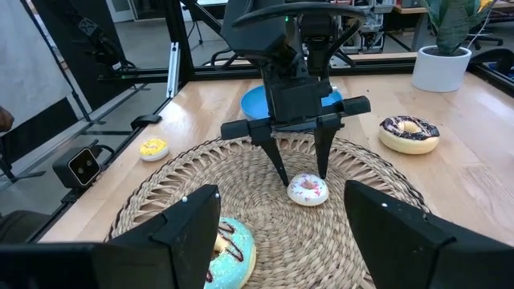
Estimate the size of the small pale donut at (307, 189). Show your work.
True size ≈ 4.7 cm
Opposite edges: (287, 189), (328, 189)
Size in the image = 328 − 287 = 41 px
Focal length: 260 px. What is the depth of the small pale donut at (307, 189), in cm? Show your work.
Depth = focal length × true size ÷ size in the image = 260 × 4.7 ÷ 41 = 29.8 cm
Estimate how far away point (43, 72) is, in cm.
220.0
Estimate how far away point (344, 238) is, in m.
0.267
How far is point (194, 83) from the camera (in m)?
0.720
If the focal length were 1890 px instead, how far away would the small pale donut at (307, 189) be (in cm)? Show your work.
Depth = focal length × true size ÷ size in the image = 1890 × 4.7 ÷ 41 = 216.7 cm
